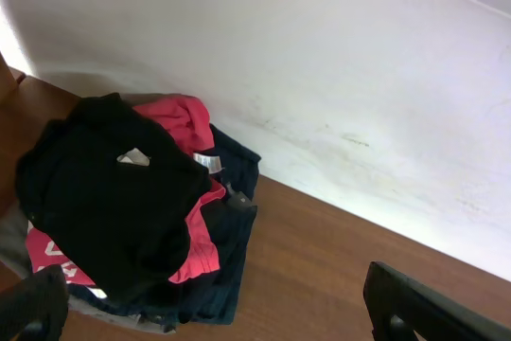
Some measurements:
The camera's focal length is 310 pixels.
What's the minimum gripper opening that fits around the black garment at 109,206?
Probably around 20.5cm.
